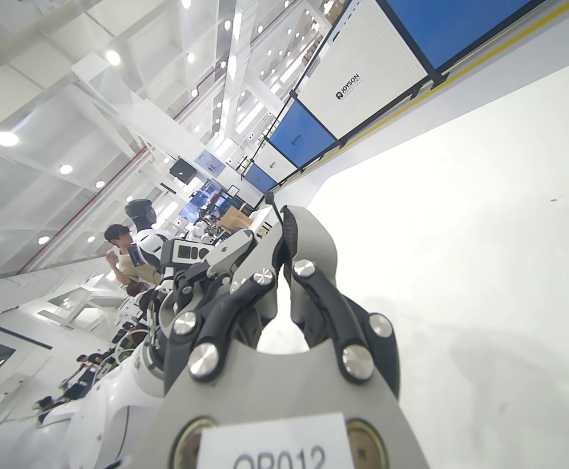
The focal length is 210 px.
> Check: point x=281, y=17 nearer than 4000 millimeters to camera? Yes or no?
no
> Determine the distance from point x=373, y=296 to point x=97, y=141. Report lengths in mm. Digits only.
5845
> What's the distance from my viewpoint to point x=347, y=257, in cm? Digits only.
36.0
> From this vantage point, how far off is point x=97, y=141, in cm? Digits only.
405.4
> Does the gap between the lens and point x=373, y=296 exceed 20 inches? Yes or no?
no
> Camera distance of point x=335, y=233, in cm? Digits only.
44.9
